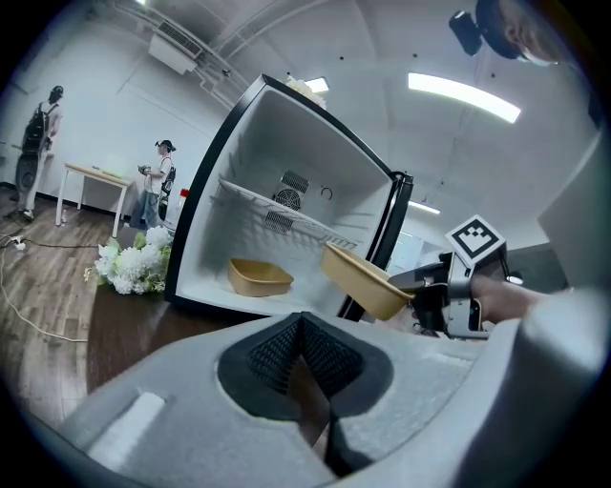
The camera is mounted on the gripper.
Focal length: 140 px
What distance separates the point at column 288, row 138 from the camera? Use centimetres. I'd estimate 33.0 cm.
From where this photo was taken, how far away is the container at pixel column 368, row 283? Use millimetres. Approximately 186 mm.
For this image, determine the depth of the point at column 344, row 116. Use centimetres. Depth: 261.7 cm.
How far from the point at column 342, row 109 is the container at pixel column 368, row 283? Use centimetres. Just about 379.6 cm.
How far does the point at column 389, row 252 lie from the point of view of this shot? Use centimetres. Roughly 33.2 cm.
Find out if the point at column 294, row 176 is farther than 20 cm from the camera yes
